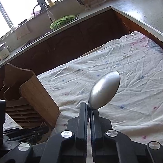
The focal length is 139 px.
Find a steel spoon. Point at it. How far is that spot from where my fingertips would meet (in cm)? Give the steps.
Where the fingertips would meet: pixel (87, 108), depth ≈ 12.9 cm
Steel spoon: pixel (105, 91), depth ≈ 10.6 cm
Ahead = object depth − fingertip depth = 10.6 − 12.9 = -2.3 cm
Right of the fingertips ≈ 1.4 cm
Down from the fingertips ≈ -2.1 cm
Straight-line distance = √(ahead² + right² + down²) = √((-2.3)² + 1.4² + (-2.1)²) = 3.4 cm
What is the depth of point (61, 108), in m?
0.382
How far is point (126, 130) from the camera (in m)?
0.234
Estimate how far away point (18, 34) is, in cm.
180.5
